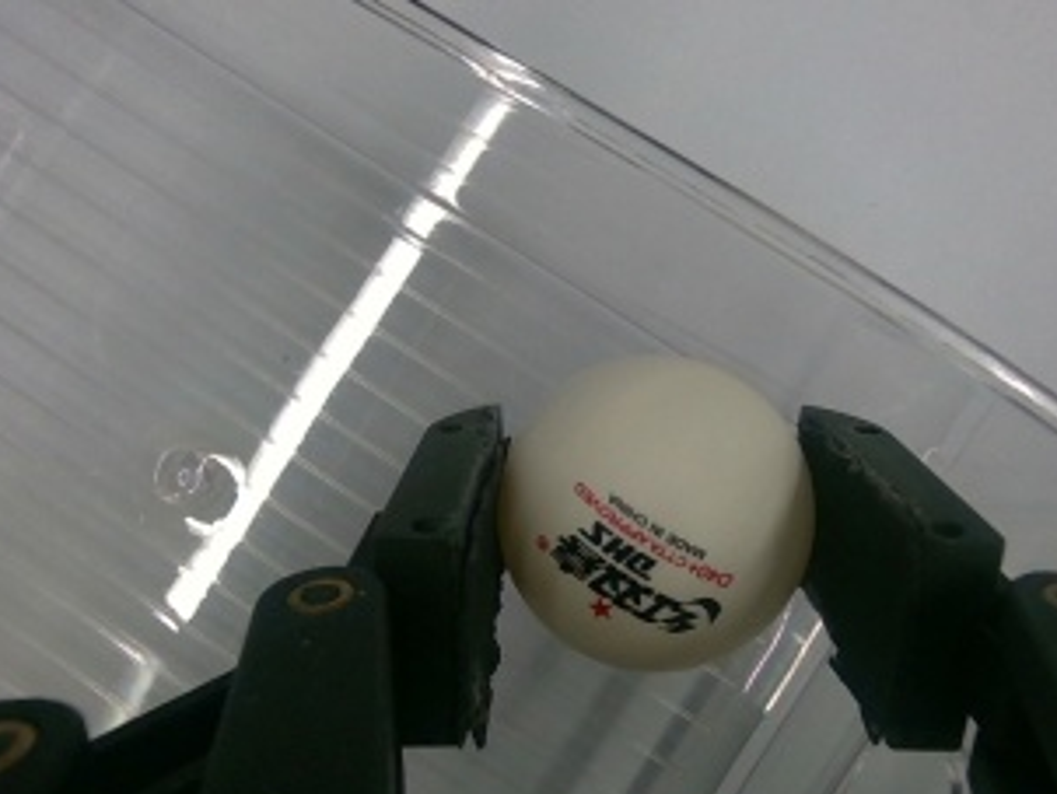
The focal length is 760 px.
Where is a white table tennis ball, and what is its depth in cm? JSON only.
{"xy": [652, 571], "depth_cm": 7.8}
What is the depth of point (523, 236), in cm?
16.4
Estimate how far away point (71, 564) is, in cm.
16.3
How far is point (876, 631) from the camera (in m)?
0.08
